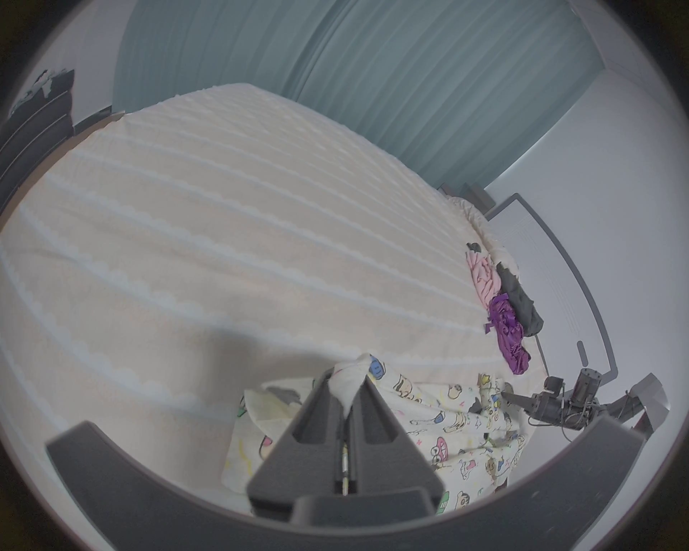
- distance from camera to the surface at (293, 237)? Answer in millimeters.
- 255mm.
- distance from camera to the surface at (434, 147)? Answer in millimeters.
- 1133mm.
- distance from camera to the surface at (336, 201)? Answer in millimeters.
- 365mm.
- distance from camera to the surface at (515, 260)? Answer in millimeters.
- 1067mm.
